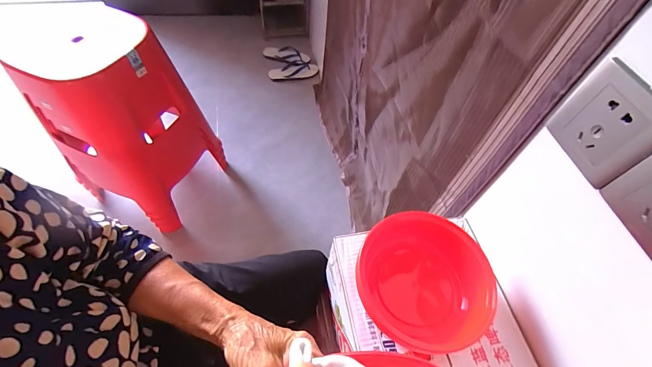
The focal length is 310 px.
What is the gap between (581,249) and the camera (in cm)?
54.2

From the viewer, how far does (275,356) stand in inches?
10.71

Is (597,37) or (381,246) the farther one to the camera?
(381,246)

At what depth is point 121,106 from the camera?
0.795m

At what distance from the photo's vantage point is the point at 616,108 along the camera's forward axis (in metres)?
0.272

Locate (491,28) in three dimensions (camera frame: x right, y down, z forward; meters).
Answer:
(0.208, -0.195, 0.391)

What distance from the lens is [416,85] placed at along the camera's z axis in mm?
617

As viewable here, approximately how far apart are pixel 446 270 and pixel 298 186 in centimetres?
89.0

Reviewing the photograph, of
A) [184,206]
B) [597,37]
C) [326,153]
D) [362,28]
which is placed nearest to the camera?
[597,37]

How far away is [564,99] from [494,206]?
0.300 meters

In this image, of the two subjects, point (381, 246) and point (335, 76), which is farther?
point (335, 76)

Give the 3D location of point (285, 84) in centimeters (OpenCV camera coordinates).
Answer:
(-21.0, -50.9, 159.4)

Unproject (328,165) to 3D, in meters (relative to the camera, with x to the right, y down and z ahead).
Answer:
(0.009, -0.075, 1.294)

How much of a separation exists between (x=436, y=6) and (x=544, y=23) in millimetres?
199

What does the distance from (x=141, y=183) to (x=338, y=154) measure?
71.1cm

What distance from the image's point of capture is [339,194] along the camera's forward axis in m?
1.221

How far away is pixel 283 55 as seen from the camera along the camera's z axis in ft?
5.333

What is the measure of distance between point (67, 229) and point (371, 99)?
0.747 meters

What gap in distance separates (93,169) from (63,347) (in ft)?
2.506

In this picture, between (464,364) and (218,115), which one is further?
(218,115)

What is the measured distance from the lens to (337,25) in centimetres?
129.1

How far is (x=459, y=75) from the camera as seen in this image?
1.613 ft

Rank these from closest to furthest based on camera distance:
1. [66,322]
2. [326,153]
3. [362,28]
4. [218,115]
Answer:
[66,322], [362,28], [326,153], [218,115]
